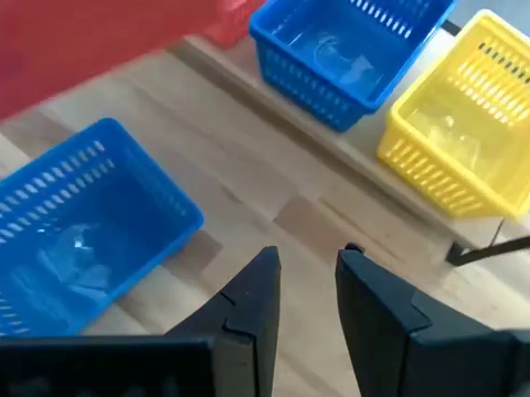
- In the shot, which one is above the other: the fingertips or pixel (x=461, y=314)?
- the fingertips
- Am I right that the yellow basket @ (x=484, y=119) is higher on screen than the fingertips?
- yep
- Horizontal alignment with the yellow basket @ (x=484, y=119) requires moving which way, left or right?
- right
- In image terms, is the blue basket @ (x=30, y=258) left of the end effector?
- yep
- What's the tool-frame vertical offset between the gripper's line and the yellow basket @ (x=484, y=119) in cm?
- up: 0.7cm
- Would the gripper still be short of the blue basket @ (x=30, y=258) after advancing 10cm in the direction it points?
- yep
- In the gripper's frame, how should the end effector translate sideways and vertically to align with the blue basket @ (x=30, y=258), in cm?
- left: 20.1cm, then down: 8.4cm
